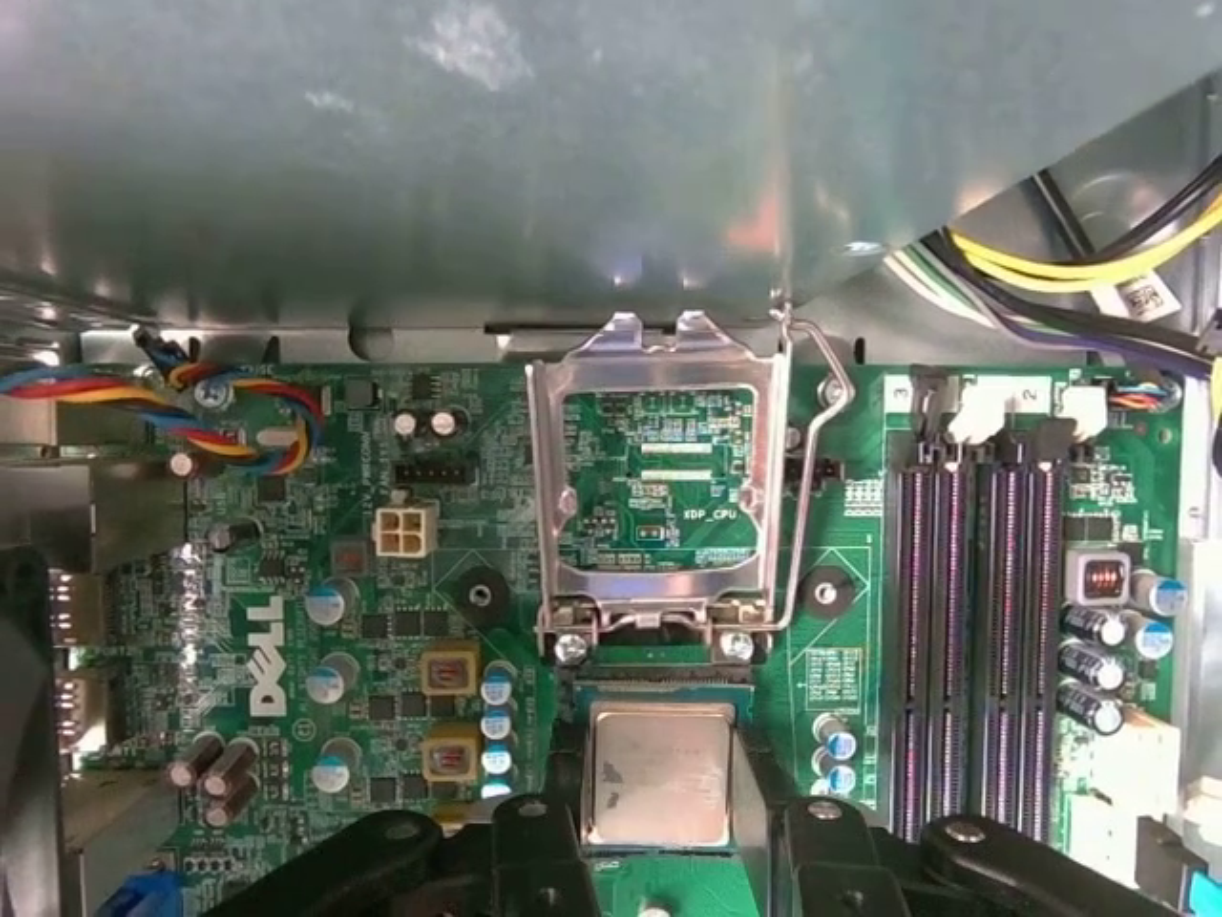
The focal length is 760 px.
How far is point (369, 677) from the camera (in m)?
0.162
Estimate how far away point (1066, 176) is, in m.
0.171
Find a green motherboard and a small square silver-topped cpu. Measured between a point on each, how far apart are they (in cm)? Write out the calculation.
Green motherboard: pixel (201, 621), depth ≈ 16.0 cm
Small square silver-topped cpu: pixel (659, 755), depth ≈ 15.7 cm
Gap in the image plane ≈ 10.1 cm
Depth gap = 16.0 − 15.7 = 0.3 cm
Straight-line distance = √(gap in the image plane² + depth gap²) = √(10.1² + 0.3²) = 10.1 cm
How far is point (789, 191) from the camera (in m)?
0.070
